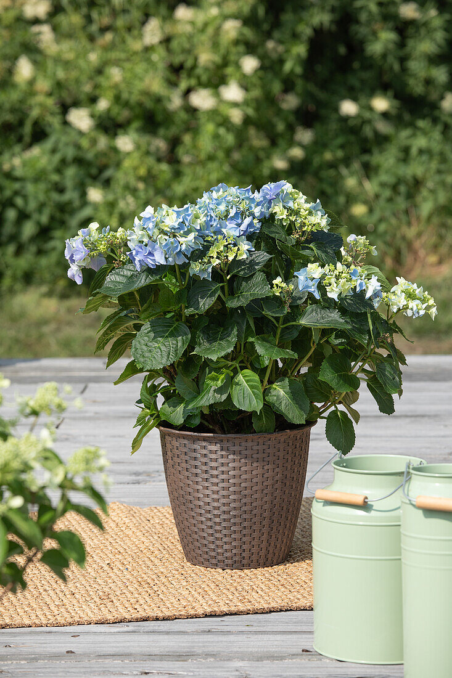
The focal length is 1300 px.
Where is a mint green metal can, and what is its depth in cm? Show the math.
Pixel: (360, 560)
Opposite edges: (356, 662), (364, 456)
Size in the image = sqrt((364 - 356)**2 + (662 - 456)**2) = 206 px
Real size ~ 33.8 cm
Depth = focal length * real size / size in the image = 1300 * 33.8 / 206 = 213.3 cm
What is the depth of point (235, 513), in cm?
251.1
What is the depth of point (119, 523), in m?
2.811
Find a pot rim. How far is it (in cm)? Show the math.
Pixel: (233, 434)
Opposite edges: (160, 431), (314, 425)
Size in the image = sqrt((314 - 160)**2 + (431 - 425)**2) = 154 px
Real size ~ 29.8 cm
Depth = focal length * real size / size in the image = 1300 * 29.8 / 154 = 251.6 cm
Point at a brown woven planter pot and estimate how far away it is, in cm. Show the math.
Pixel: (235, 494)
Opposite edges: (168, 486), (301, 501)
Size in the image = sqrt((301 - 168)**2 + (501 - 486)**2) = 134 px
Real size ~ 25.9 cm
Depth = focal length * real size / size in the image = 1300 * 25.9 / 134 = 251.3 cm
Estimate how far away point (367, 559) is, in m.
2.125
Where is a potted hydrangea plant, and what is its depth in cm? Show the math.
Pixel: (245, 352)
Opposite edges: (234, 189), (258, 563)
Size in the image = sqrt((258 - 234)**2 + (563 - 189)**2) = 375 px
Real size ~ 71.9 cm
Depth = focal length * real size / size in the image = 1300 * 71.9 / 375 = 249.3 cm
